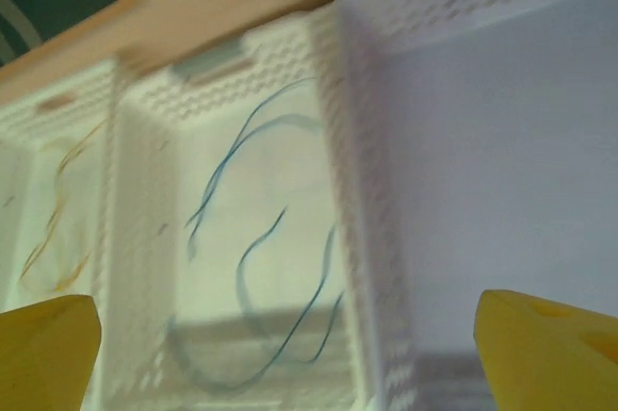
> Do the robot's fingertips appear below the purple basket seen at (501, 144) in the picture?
Yes
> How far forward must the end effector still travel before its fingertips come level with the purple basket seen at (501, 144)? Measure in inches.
~8.7 inches
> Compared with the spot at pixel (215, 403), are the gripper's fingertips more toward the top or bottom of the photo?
Top
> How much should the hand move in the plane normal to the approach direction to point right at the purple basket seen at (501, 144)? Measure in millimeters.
Right by 166 millimeters, down by 58 millimeters
